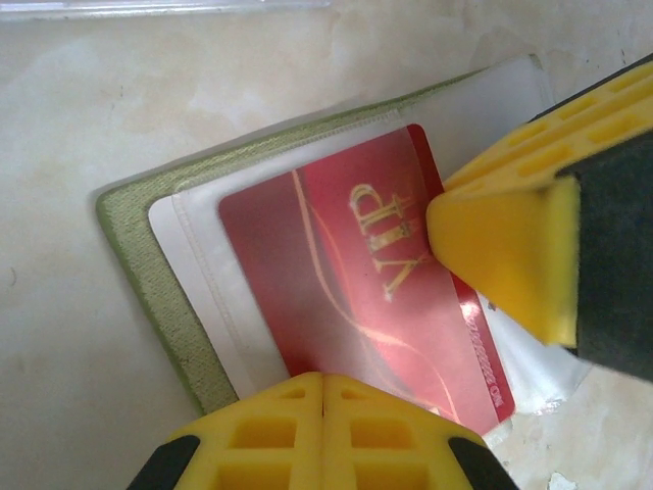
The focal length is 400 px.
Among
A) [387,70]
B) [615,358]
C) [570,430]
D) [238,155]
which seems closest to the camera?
[615,358]

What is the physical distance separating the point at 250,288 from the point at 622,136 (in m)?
0.076

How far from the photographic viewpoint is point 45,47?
0.078 meters

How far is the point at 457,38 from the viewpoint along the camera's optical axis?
0.133 m

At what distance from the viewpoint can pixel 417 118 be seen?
0.115 metres

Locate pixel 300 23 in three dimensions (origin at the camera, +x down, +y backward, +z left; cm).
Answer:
(-5.9, -10.6, 0.5)

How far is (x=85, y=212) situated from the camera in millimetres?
79

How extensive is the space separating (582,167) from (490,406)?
75 mm

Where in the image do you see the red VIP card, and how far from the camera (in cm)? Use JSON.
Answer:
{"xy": [337, 276], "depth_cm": 9.6}

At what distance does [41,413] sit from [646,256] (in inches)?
4.25

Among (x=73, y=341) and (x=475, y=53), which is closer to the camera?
(x=73, y=341)

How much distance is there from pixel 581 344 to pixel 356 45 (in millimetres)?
93

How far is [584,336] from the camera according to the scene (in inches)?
2.86

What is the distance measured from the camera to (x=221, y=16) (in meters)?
0.096

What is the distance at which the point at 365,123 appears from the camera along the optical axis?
10.7 cm

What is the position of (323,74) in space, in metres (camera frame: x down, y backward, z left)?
(-0.047, -0.108, -0.001)

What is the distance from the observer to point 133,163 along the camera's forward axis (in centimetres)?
8.4

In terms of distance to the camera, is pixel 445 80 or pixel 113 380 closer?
pixel 113 380
